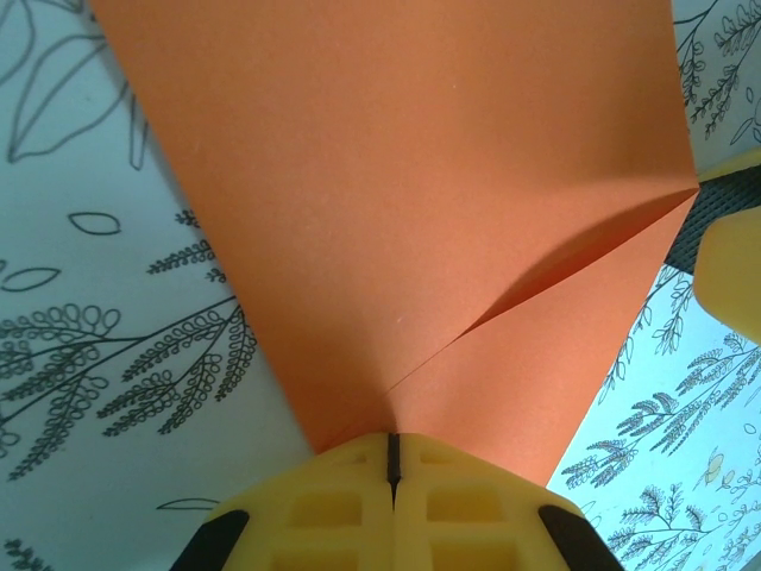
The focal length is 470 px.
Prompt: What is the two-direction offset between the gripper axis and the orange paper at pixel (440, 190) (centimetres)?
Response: It's 0.8 centimetres right and 5.2 centimetres up in the gripper's frame.

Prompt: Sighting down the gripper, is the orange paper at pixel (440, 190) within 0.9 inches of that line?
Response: No.

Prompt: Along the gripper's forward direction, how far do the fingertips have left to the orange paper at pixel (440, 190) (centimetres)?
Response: I'd say 0.9 centimetres.

